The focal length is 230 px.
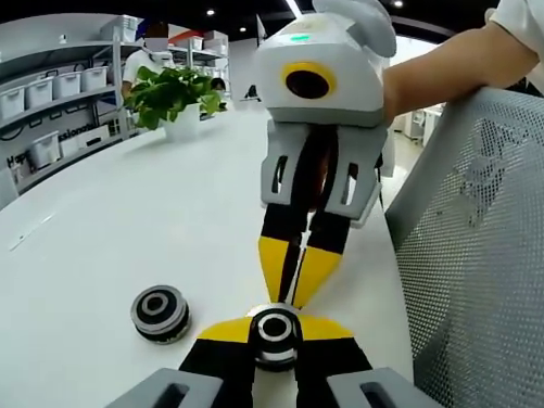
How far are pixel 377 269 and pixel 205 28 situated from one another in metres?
5.502

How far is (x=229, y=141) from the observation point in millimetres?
659

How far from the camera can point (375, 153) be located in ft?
0.422

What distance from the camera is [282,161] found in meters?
0.157

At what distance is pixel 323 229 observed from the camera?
13.2cm

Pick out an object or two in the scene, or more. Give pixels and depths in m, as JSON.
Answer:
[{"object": "wheel", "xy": [276, 334], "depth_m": 0.110}]

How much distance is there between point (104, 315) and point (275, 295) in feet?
0.473

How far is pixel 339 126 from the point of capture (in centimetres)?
13.9

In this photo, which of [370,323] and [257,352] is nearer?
[257,352]

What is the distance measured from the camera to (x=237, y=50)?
4916mm

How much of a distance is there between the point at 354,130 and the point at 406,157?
3.770m

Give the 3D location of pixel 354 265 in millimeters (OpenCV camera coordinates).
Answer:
(71, 53, 184)

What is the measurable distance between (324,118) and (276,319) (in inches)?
4.85

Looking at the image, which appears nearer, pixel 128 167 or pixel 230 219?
pixel 230 219

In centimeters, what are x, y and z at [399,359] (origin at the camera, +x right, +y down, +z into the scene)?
(7.7, 9.5, 10.1)

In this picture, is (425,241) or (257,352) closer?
(257,352)

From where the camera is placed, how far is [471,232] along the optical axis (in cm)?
13.6

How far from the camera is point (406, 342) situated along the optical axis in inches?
4.35
